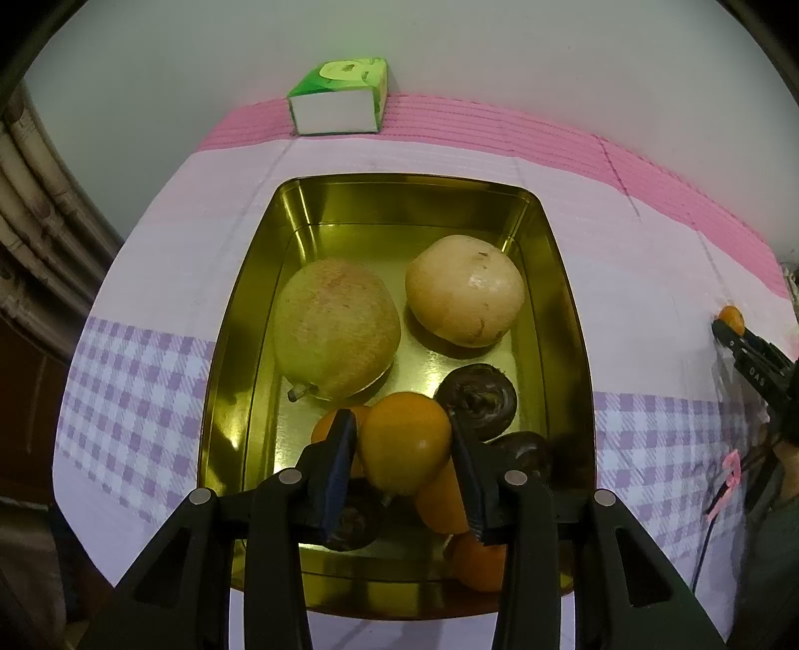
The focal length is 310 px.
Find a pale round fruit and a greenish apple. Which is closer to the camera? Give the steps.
Pale round fruit: pixel (464, 289), depth ~ 14.4 cm
Greenish apple: pixel (334, 335), depth ~ 11.8 cm
Compare the depths: 11.8 < 14.4
Closer: greenish apple
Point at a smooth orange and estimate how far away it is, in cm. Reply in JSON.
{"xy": [399, 449], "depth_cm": 9.3}
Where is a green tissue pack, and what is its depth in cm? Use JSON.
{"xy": [340, 100], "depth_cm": 23.8}
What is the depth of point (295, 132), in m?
0.28
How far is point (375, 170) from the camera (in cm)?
24.7
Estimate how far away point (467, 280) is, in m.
0.14
